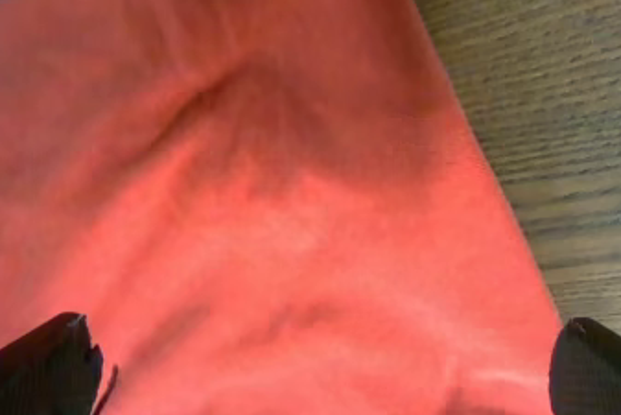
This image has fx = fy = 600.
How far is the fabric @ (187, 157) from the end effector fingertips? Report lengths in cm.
11.3
